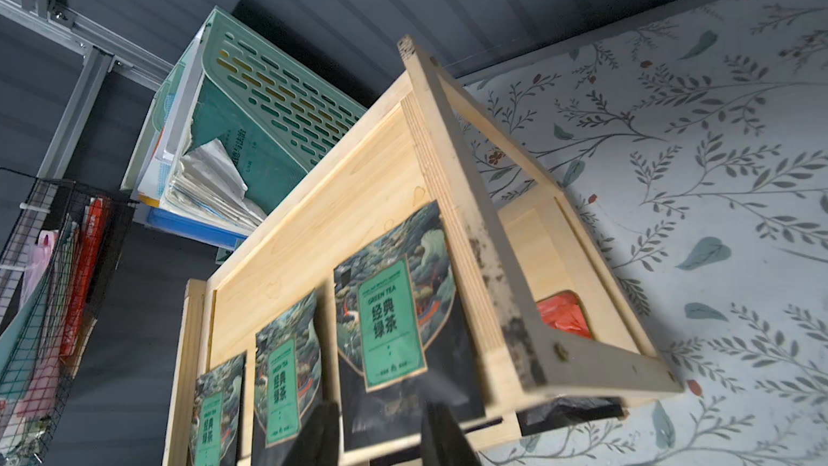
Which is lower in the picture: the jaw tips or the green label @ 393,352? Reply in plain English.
In the picture, the jaw tips appear lower than the green label @ 393,352.
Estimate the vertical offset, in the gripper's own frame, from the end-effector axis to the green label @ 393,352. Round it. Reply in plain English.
It's 4 centimetres down in the gripper's frame.
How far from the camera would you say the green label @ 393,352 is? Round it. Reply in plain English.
The depth is 16 centimetres.
